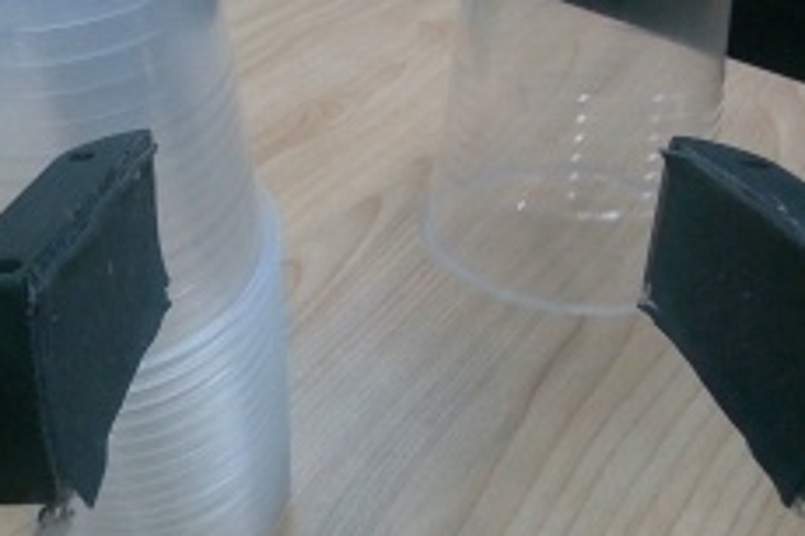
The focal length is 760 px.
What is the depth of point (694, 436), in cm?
22.9
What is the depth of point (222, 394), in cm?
15.3
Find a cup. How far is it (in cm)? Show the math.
Location: (589, 50)
Opposite edges: (461, 40), (724, 80)
Apparent span = sqrt((724 - 461)^2 + (80 - 40)^2) = 266 px
Real span: about 5.2 cm
Distance = focal length * real span / apparent span = 760 * 5.2 / 266 = 14.9 cm
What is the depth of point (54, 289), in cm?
7.0
